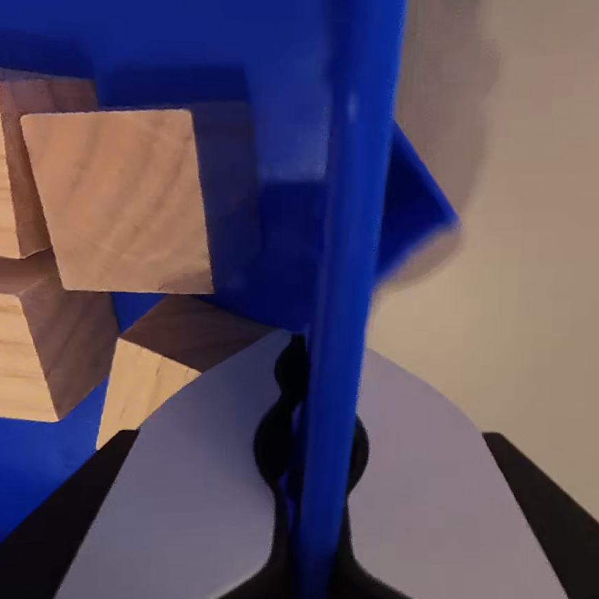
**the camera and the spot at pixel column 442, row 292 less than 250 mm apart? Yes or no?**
no

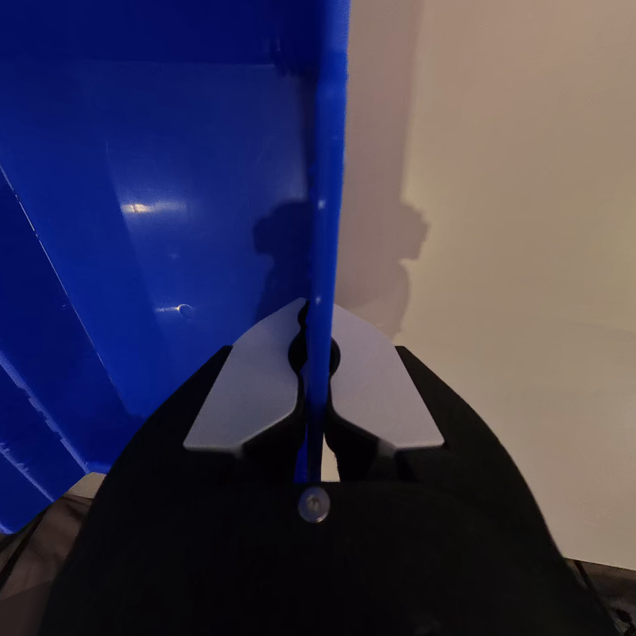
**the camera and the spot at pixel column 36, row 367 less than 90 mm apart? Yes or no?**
no

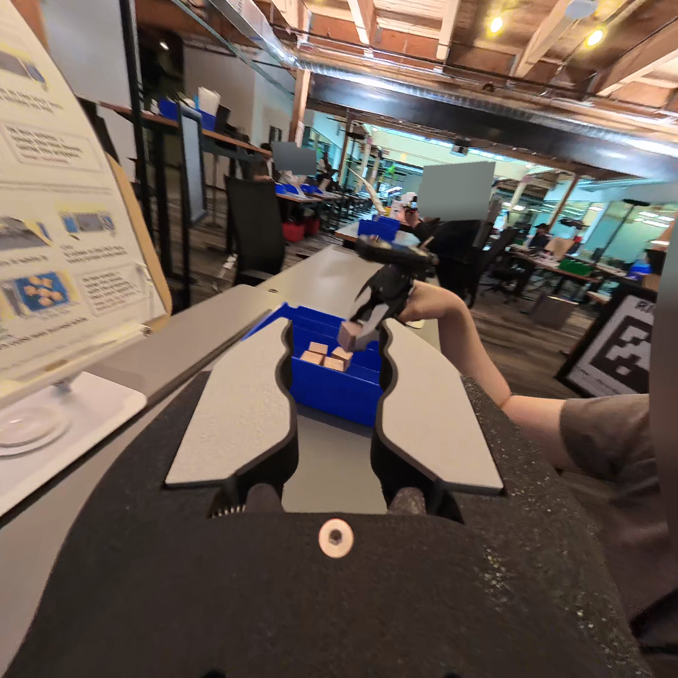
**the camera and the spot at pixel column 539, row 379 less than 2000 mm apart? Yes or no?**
no

